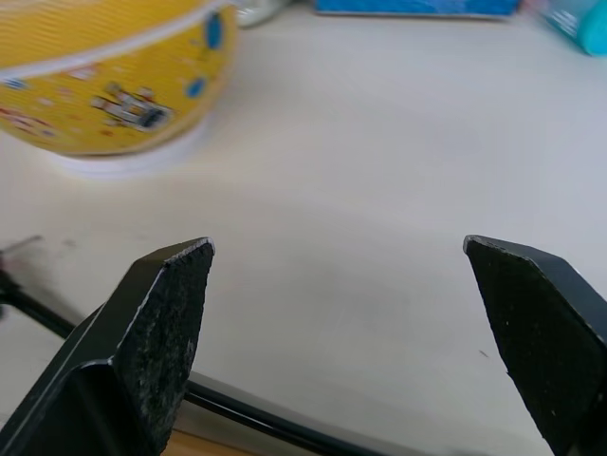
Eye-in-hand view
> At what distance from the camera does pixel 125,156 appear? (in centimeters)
approximately 23.0 cm
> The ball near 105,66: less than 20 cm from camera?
yep
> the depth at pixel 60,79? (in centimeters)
approximately 16.1 cm
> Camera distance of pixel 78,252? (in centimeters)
approximately 19.2 cm
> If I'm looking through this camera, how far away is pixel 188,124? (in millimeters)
approximately 238 mm
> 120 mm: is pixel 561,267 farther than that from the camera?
nope
